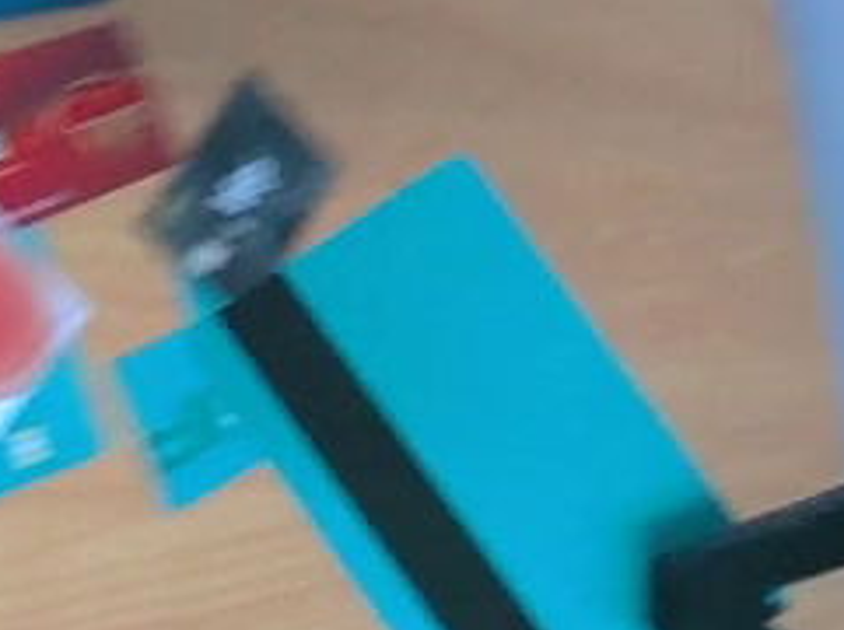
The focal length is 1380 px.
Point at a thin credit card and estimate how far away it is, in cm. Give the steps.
Pixel: (50, 127)
Endpoints: (23, 50), (74, 203)
Apparent span = √((74 − 23)² + (203 − 50)²) = 161 px
True span ≈ 5.2 cm
Depth = focal length × true span ÷ apparent span = 1380 × 5.2 ÷ 161 = 44.6 cm
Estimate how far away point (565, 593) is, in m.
0.198
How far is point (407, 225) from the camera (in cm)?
21.0
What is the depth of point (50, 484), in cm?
42.2
